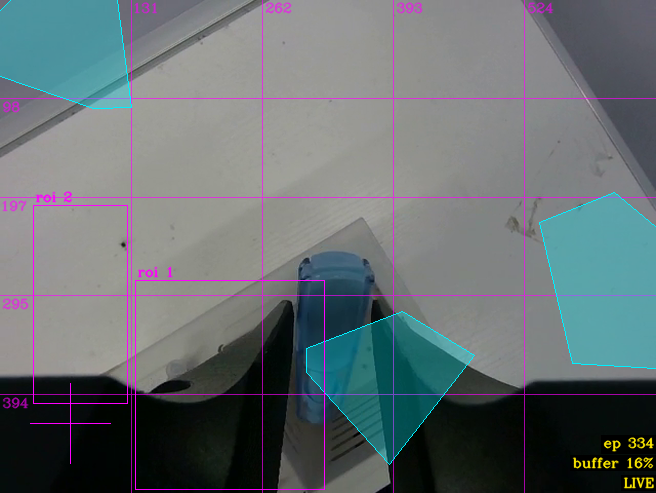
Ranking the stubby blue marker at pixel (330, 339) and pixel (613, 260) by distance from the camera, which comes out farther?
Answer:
pixel (613, 260)
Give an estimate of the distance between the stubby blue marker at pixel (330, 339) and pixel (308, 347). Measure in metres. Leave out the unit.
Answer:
0.009
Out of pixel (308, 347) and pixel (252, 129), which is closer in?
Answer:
pixel (308, 347)
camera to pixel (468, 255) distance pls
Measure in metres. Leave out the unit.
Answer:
0.314
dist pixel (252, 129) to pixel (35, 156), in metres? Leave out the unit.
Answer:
0.169
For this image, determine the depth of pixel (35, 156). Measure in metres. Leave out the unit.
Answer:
0.310
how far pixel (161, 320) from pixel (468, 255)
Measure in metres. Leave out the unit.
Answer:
0.242
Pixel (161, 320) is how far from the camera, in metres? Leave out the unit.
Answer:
0.306
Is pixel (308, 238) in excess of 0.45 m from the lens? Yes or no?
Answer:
no
